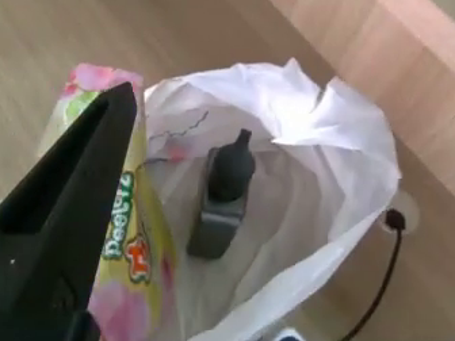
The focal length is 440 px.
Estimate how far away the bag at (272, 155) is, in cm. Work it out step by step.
True size ≈ 19.9 cm
Edge pixels: (272, 65), (274, 321)
Apparent size = √((274 − 272)² + (321 − 65)²) = 256 px
Depth = focal length × true size ÷ apparent size = 440 × 19.9 ÷ 256 = 34.2 cm
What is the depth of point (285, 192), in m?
0.44
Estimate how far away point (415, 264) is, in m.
0.47
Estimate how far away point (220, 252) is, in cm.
38.9
